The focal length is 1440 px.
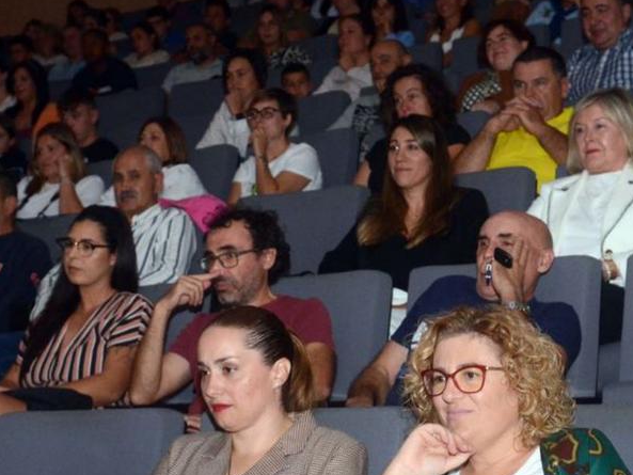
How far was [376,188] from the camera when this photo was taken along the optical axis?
435cm

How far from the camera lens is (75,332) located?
12.0 ft

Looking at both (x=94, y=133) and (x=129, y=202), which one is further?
(x=94, y=133)

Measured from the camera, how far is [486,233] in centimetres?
295

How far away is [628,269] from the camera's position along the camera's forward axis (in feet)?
9.68

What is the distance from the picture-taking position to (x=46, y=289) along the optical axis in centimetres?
404

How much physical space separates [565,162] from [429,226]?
0.64 m

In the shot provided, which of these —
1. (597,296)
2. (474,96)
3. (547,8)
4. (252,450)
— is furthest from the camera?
(547,8)

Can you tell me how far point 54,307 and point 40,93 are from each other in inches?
141

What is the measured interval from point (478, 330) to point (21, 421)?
3.87ft

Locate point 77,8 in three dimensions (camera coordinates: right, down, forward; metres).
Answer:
(-1.54, -1.47, 9.18)

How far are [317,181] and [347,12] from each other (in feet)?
9.06

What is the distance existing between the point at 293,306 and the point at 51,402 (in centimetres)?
60

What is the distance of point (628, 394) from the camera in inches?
105

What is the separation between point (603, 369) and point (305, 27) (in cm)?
488

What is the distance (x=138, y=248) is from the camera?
4291mm

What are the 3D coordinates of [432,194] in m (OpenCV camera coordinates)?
(0.30, -0.11, 3.67)

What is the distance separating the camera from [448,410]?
2078mm

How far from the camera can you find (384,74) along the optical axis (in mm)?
5524

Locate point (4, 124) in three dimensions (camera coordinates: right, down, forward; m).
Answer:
(-1.37, -0.50, 6.25)

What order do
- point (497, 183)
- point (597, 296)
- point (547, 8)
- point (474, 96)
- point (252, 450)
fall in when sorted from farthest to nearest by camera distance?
point (547, 8)
point (474, 96)
point (497, 183)
point (597, 296)
point (252, 450)

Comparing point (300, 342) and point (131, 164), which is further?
point (131, 164)
